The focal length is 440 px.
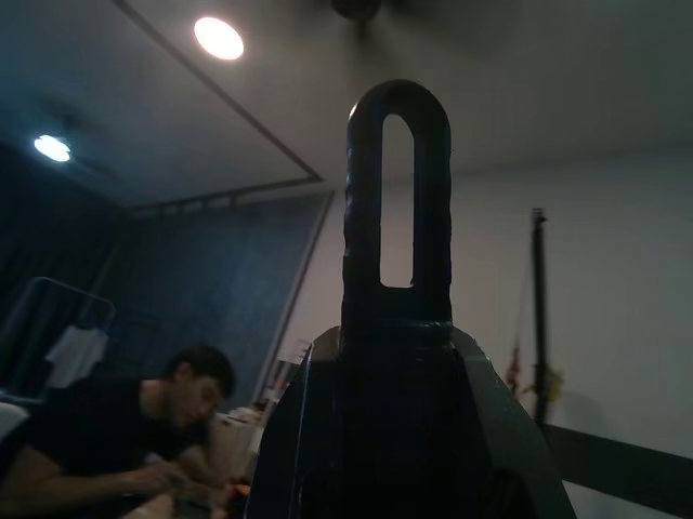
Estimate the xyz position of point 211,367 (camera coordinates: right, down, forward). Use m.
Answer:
(-0.385, 0.320, 1.250)

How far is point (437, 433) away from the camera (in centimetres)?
8.0

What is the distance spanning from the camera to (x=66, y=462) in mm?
1024

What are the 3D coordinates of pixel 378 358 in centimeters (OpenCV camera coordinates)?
(0.6, 1.9, 7.9)

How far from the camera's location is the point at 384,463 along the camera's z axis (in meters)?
0.078

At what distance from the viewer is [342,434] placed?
0.070 meters

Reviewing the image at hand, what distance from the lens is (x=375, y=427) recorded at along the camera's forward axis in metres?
0.078

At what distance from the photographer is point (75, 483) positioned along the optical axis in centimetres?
101.8

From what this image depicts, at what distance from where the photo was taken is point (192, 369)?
1.224 meters

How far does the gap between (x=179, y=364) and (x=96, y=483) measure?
1.086 feet

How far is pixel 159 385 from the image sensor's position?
4.015 ft

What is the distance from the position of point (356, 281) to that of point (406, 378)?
20 mm

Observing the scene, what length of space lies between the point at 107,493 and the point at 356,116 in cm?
124.8

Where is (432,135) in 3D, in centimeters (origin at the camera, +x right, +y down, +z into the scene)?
(1.6, -2.3, 8.3)

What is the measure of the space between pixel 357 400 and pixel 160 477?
3.999 ft

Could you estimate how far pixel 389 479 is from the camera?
3.05 inches

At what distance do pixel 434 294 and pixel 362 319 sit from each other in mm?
15

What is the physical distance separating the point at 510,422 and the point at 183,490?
3.875 ft
